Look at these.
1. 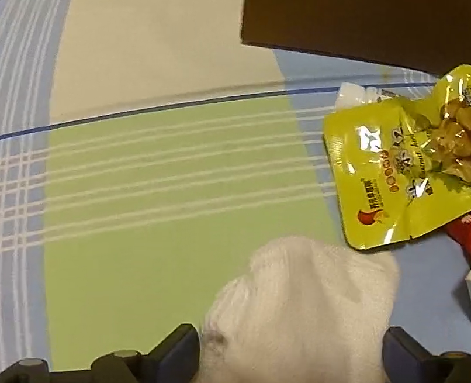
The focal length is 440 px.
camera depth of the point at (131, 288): 19.4 centimeters.
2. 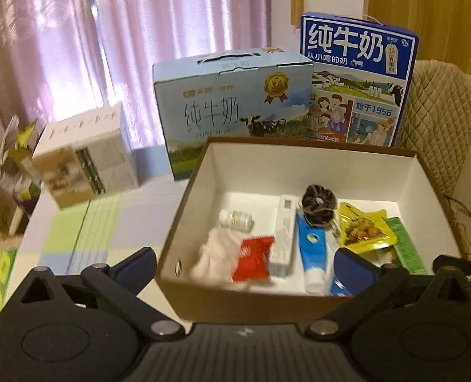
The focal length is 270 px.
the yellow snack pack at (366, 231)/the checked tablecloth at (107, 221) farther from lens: The checked tablecloth.
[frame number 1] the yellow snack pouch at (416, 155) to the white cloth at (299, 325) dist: 12.0 centimeters.
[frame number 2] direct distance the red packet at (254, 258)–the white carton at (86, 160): 33.0 centimeters.
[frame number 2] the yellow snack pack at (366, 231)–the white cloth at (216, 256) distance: 20.4 centimeters.
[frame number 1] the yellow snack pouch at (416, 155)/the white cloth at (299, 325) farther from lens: The yellow snack pouch.
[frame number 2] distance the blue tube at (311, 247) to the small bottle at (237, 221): 12.0 centimeters.
